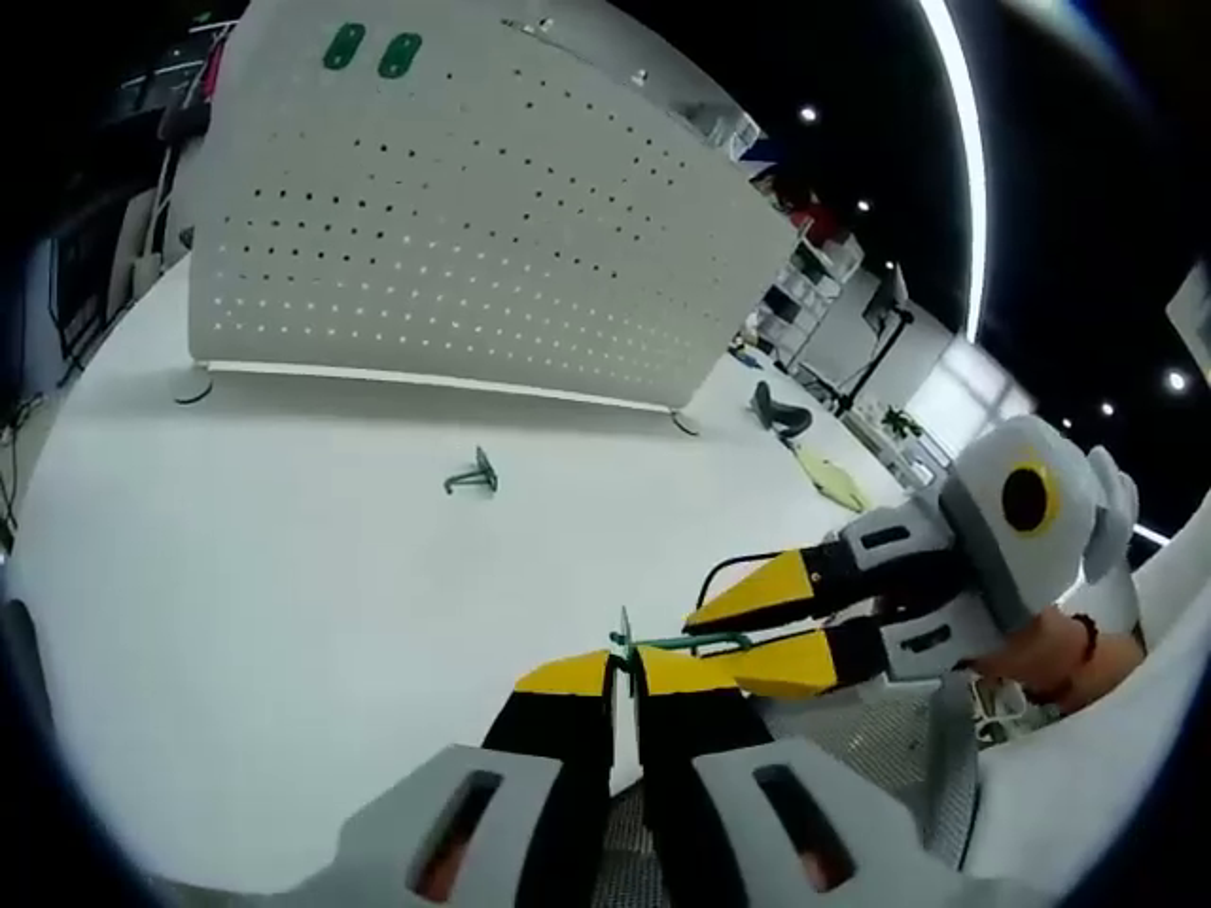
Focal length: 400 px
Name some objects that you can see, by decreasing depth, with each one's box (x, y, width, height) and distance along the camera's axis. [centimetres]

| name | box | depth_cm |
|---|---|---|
| white shelving rack | [761, 221, 102, 148] | 384.4 |
| green potted plant | [882, 407, 41, 34] | 322.7 |
| yellow-green cloth | [797, 446, 75, 67] | 86.8 |

